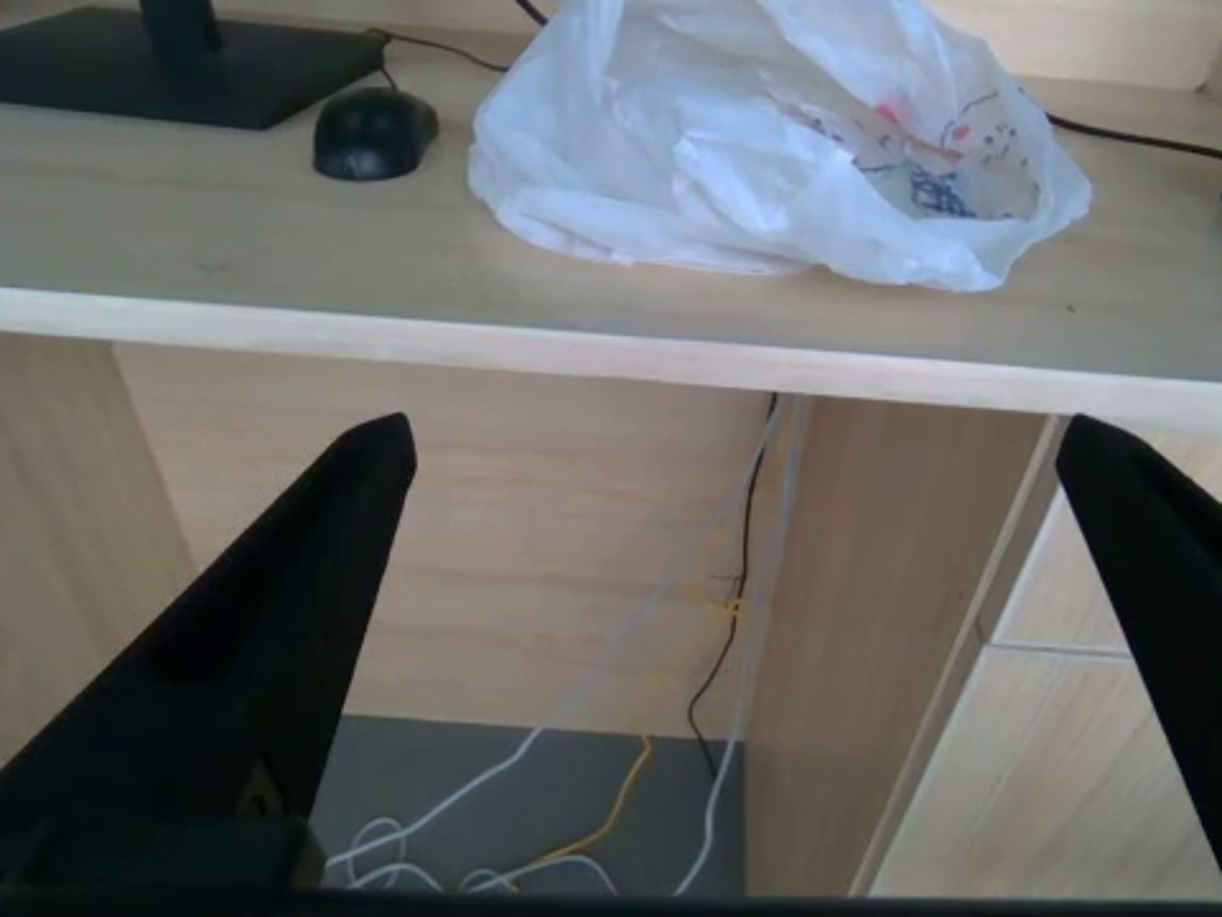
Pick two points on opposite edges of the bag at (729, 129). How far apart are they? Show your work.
Actual size ≈ 27.4 cm
Endpoints: (478, 109), (1067, 156)
Apparent size = √((1067 − 478)² + (156 − 109)²) = 591 px
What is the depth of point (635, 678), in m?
1.093
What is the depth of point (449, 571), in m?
1.006
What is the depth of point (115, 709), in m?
0.073
